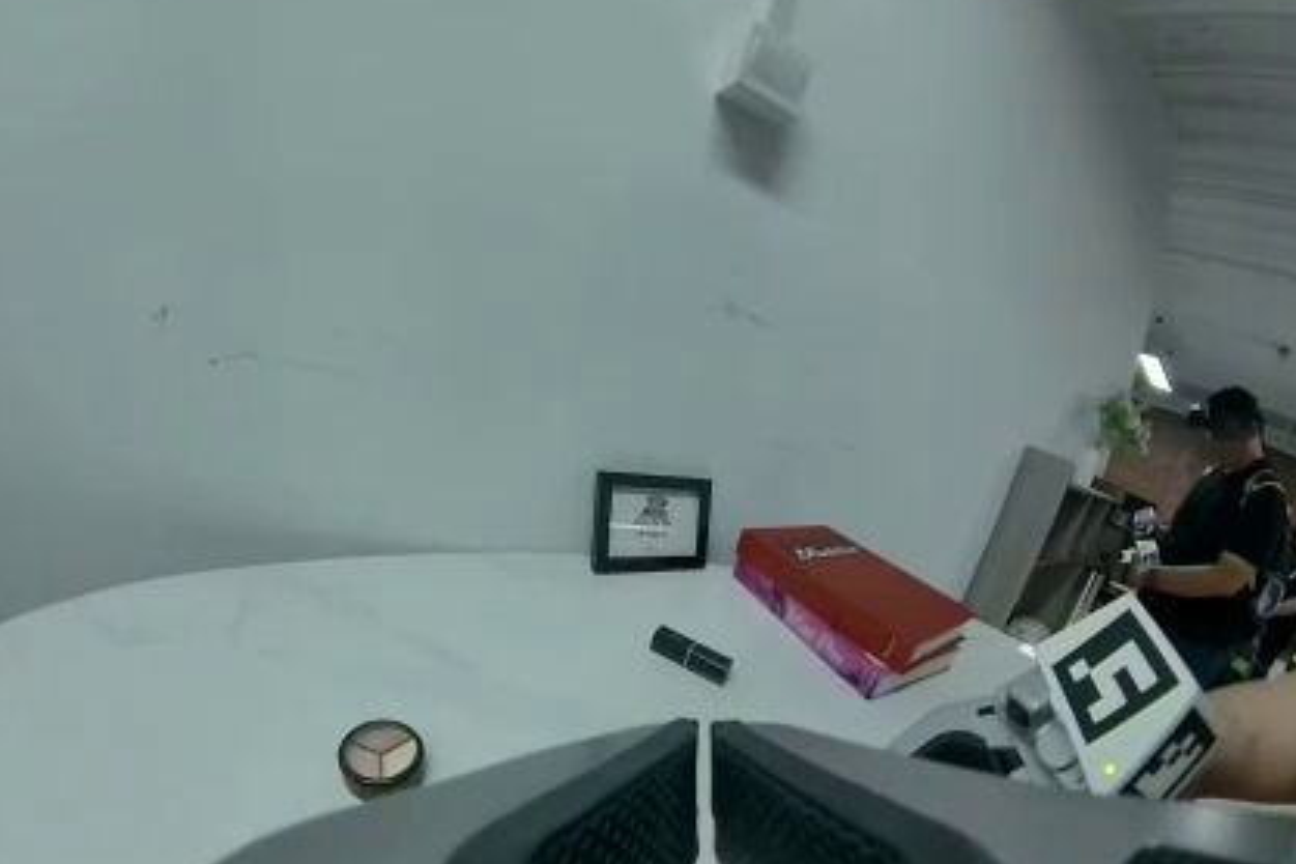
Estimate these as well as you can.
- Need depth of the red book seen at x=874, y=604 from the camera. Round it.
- 46 centimetres
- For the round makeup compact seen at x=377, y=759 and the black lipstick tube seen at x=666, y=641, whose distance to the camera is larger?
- the black lipstick tube
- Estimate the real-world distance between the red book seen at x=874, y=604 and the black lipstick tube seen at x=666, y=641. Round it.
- 22 centimetres
